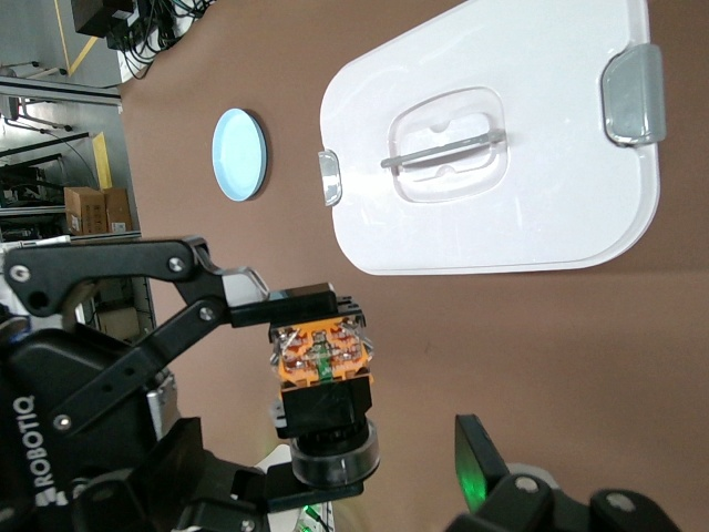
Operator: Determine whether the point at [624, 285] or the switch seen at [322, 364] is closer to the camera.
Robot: switch seen at [322, 364]
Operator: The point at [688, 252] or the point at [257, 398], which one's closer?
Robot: point at [688, 252]
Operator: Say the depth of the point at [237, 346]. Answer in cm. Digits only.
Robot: 103.2
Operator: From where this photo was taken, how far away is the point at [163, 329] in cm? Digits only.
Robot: 14.6
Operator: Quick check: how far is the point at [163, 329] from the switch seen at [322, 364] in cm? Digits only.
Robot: 5.6
